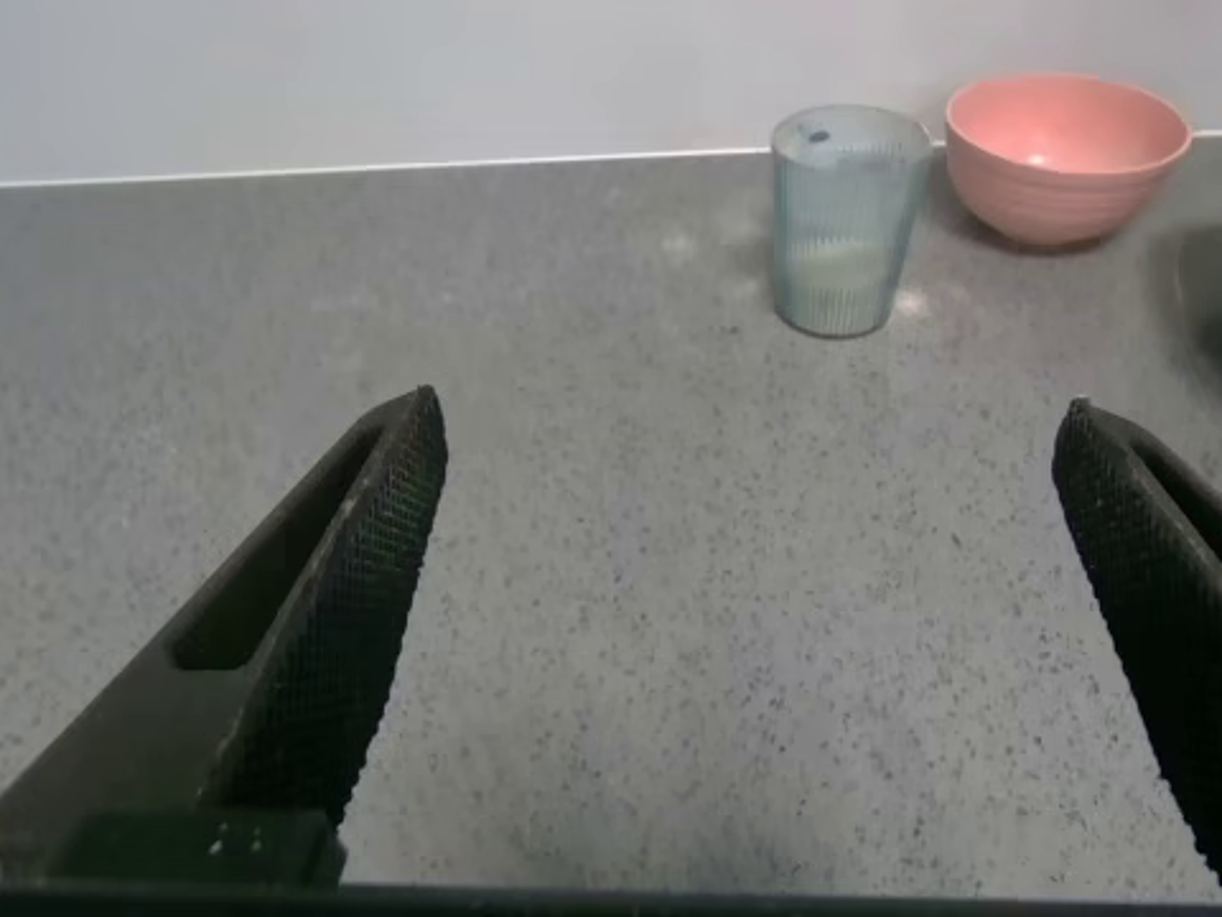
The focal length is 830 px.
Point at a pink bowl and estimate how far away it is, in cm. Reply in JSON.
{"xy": [1067, 143], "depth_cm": 56.6}
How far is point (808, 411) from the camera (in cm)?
44.5
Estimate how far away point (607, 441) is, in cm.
43.5
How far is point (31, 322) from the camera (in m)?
0.54
